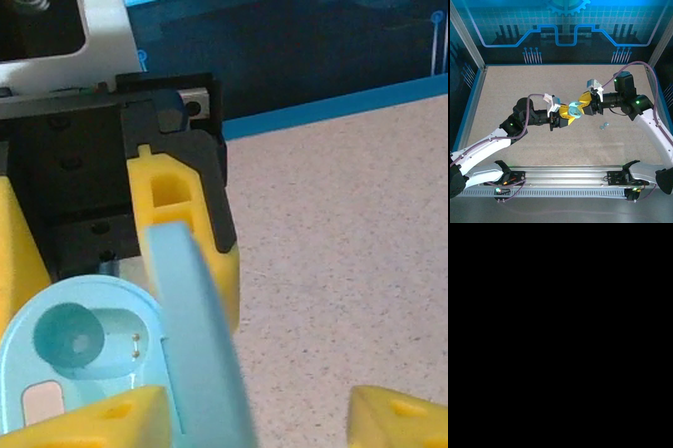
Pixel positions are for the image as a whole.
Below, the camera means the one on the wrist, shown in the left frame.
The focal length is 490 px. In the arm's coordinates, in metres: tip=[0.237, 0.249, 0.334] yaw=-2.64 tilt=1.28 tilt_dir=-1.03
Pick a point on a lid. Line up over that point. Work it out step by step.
Lid: pixel (206, 388)
Going straight down, the gripper lands at: (259, 411)
Offset right in the picture ≈ -0.006 m
Offset up in the picture ≈ -0.005 m (as if seen from straight overhead; perspective puts the point's pixel above the landing spot)
Picture right, in the arm's axes = (cos(yaw), sin(yaw)) = (cos(-2.64), sin(-2.64)) = (-0.877, -0.481)
Picture up, in the arm's axes = (-sin(yaw), cos(yaw)) = (0.481, -0.877)
Move = offset right × picture right + offset up × picture up = -0.006 × (-0.877, -0.481) + (-0.005) × (0.481, -0.877) = (0.003, 0.007) m
New position = tip + move = (0.237, 0.249) + (0.003, 0.007) = (0.240, 0.256) m
Distance to move = √(0.003² + 0.007²) = 0.008 m
Already lined up (within 0.02 m)? 0.008 < 0.02, so yes
